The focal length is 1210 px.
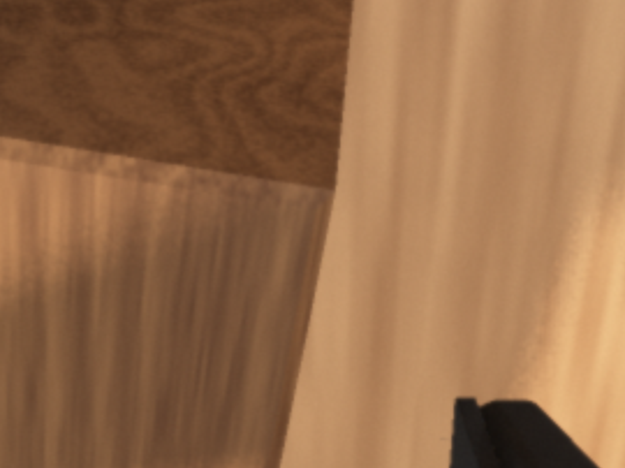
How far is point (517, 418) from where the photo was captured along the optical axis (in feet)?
0.38

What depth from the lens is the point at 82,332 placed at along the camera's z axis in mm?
98

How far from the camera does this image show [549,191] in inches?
5.27

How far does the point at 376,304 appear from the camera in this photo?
146 millimetres

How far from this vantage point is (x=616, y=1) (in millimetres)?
120
